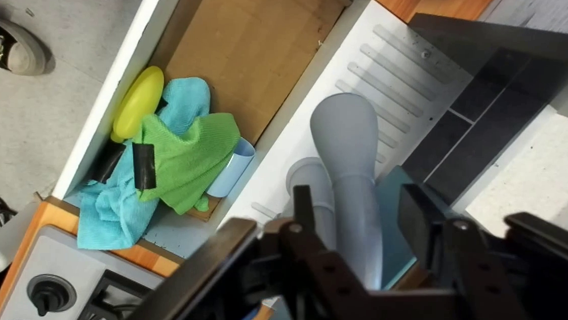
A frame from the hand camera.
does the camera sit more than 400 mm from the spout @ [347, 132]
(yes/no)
No.
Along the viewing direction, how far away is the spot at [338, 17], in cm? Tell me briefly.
Measured from the camera, the spot at [338, 17] is 41.4 cm away.
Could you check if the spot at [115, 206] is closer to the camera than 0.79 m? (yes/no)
Yes.
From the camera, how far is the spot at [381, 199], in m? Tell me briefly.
Measured from the camera, the spot at [381, 199] is 0.285 m away.
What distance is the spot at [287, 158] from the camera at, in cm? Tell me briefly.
From the lens, the spot at [287, 158] is about 36.4 cm away.
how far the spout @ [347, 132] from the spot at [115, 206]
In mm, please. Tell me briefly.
The 3D distance between the spout @ [347, 132] and the spot at [115, 206] comes to 305 mm.
